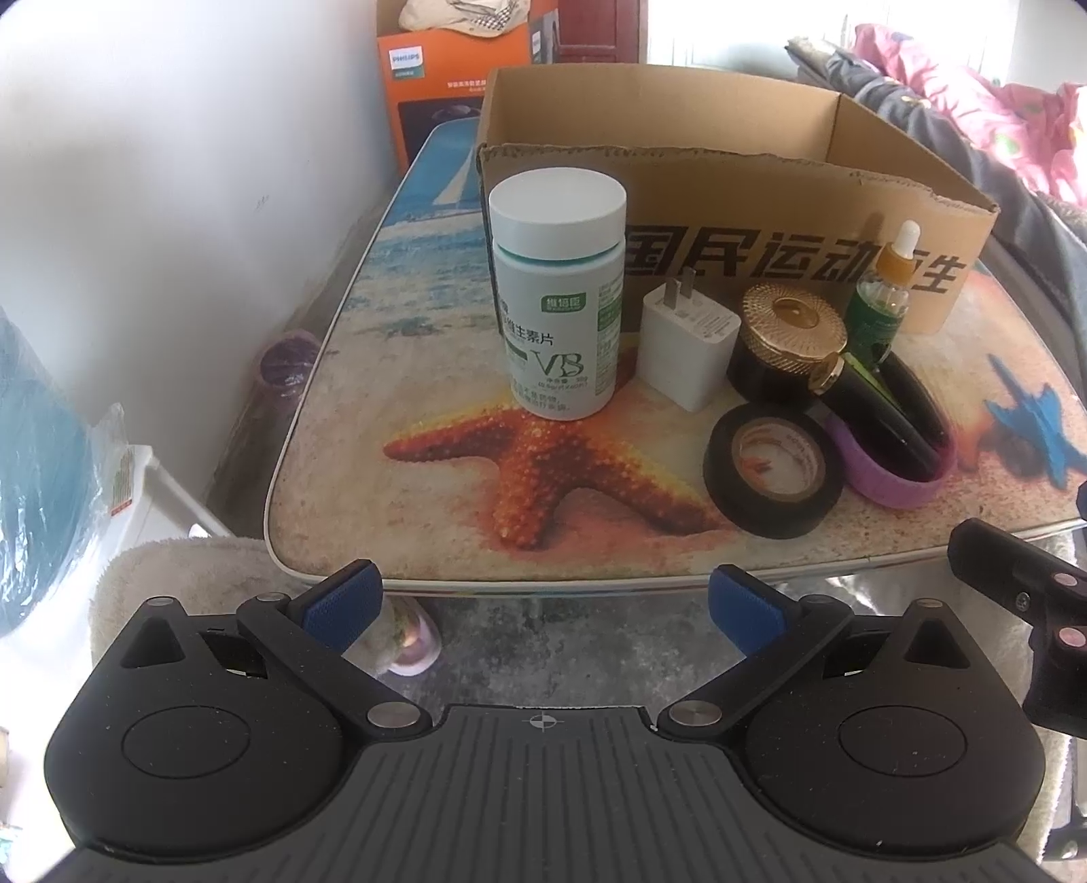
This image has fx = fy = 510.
<question>Left or right: which way does the open cardboard box located at (782, 177) travel to reach the white vitamin bottle located at (558, 303) in this shot?
A: right
B: left</question>
<answer>B</answer>
<question>Which side of the white vitamin bottle located at (558, 303) is the gold-lidded black jar on in the image, left or right?
A: left
B: right</question>
<answer>B</answer>
<question>To get the open cardboard box located at (782, 177) onto the purple lid, is the required image direction down or up?
A: down
B: up</question>
<answer>A</answer>
<question>Moving the white plug adapter horizontally to reach the green dropper bottle located at (884, 299): right or left?
A: right
B: left</question>
<answer>A</answer>
<question>Going from the purple lid located at (897, 469) to the white plug adapter located at (690, 344), what are the camera-frame left/right, up/down and forward/back distances?
A: left by 10cm, up by 6cm, forward by 2cm
B: left by 10cm, down by 6cm, forward by 2cm
C: right by 10cm, down by 6cm, forward by 2cm
D: right by 10cm, up by 6cm, forward by 2cm</question>
<answer>A</answer>
